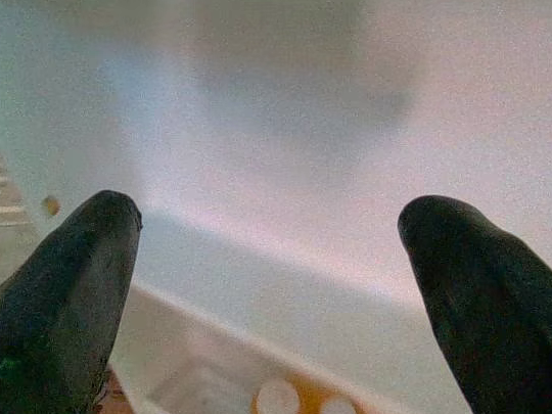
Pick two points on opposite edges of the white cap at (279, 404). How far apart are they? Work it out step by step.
Actual size: about 3.8 cm
Endpoints: (256, 404), (299, 404)
Size in the image = 299 - 256 = 43 px
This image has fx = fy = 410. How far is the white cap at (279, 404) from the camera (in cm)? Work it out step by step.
Depth = focal length * actual size / size in the image = 410 * 3.8 / 43 = 36.2 cm
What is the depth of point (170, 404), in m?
0.437
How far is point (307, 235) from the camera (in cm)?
23.7
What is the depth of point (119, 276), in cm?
8.6
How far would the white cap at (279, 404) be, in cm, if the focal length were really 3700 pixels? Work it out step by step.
Depth = focal length * actual size / size in the image = 3700 * 3.8 / 43 = 327.0 cm
